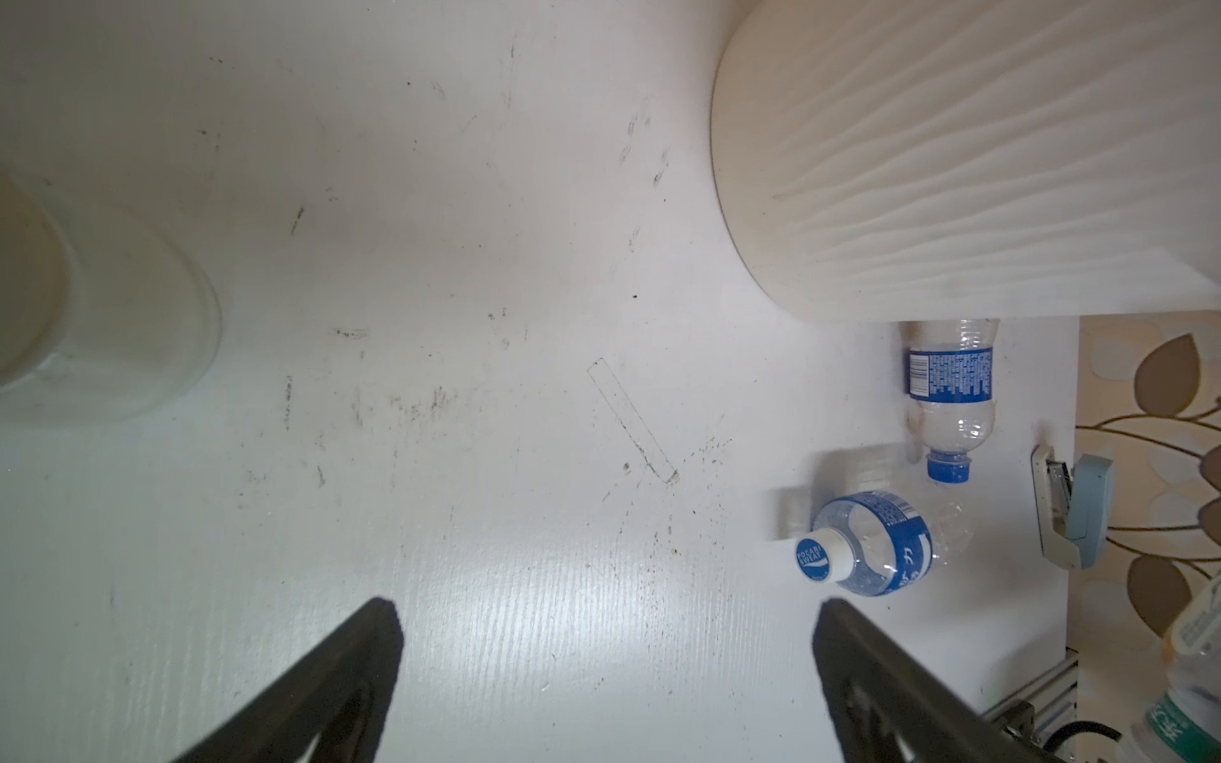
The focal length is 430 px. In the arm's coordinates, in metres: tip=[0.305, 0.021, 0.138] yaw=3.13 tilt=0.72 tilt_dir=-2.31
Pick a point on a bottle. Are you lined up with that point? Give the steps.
Bottle: at (951, 409)
Spot straight below the gripper: (476, 506)
Gap right in the image ~ 0.372 m
Gap up in the image ~ 0.039 m
Image right, in the arm's axes = (cos(yaw), sin(yaw)) = (cos(3.13), sin(3.13)) = (-1.000, 0.012)
Image up, in the arm's axes = (-sin(yaw), cos(yaw)) = (-0.012, -1.000)
Move = gap right * image right + gap up * image up = 0.372 * (-1.000, 0.012) + 0.039 * (-0.012, -1.000) = (-0.372, -0.035) m
Goal = tip + move = (0.305, 0.021) + (-0.372, -0.035) = (-0.067, -0.014) m
Length of the move = sqrt((-0.372)**2 + (-0.035)**2) = 0.374 m
Lined up (within 0.02 m)? 0.374 >= 0.02, so no
